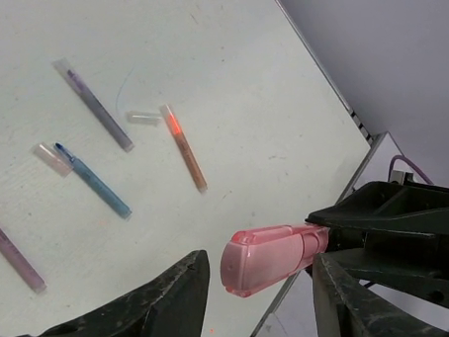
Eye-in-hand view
> How far are the tips of the gripper jaws from the blue pen, in millimeters? Digits only.
340
> how far away is the pink marker at (259, 257) from the camera in this shot
In millimeters, please. Digits only.
156
